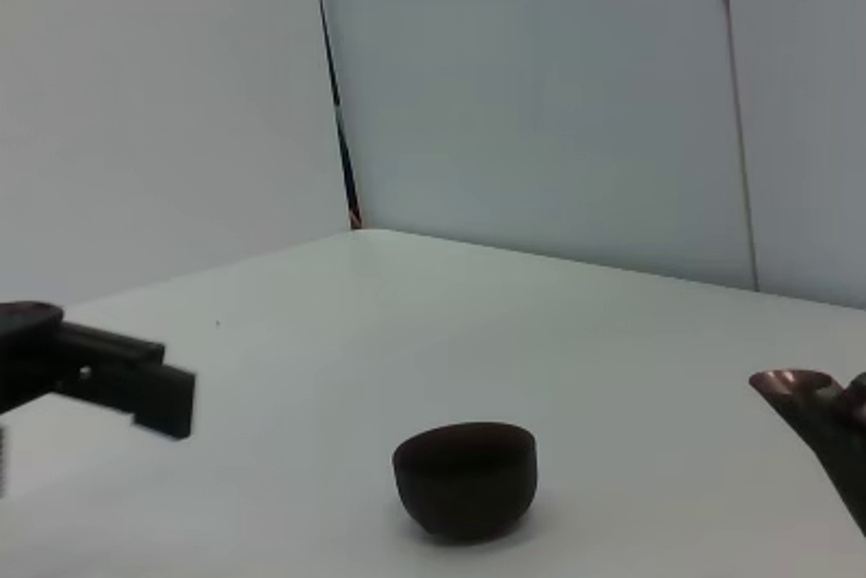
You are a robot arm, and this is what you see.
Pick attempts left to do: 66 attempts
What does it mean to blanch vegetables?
Boil briefly, then cool in ice water.
please estimate depth for the cup @ (466, 479)
Maybe 44.4 cm.
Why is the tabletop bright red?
It isn't red; it's whitish.
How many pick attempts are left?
There are 66 pick attempts left.
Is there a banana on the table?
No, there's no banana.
Set the gripper width for the cup @ (466, 479): how wide is it?
4.8 cm or so.
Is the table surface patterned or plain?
The table surface is plain, with no printed pattern.
